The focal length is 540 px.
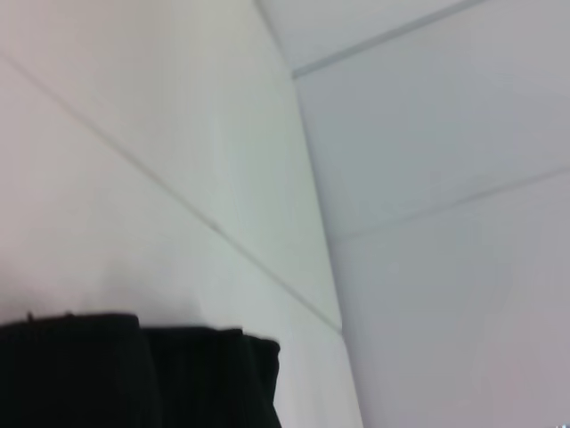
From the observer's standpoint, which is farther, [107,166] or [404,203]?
[404,203]

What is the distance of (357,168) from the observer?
1026 mm

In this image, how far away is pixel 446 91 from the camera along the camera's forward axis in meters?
1.01

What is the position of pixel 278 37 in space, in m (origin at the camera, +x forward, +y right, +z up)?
(1.068, -0.002, 0.354)

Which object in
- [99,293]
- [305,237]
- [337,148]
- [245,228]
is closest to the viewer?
[99,293]

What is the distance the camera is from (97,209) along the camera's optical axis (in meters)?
0.35

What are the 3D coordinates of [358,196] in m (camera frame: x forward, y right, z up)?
(1.005, 0.147, 0.039)

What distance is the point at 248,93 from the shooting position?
77.4 cm

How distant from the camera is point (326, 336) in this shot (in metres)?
0.80

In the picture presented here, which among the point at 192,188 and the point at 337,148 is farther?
the point at 337,148

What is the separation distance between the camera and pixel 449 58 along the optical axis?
40.48 inches

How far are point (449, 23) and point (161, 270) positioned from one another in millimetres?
871

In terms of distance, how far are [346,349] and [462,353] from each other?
0.589 ft

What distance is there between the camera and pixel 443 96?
1.01 m

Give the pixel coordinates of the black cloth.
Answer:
(134,374)

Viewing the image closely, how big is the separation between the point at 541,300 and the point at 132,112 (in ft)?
2.25

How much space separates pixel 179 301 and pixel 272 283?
23.1 cm

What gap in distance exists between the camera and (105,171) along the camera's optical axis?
37.3 centimetres
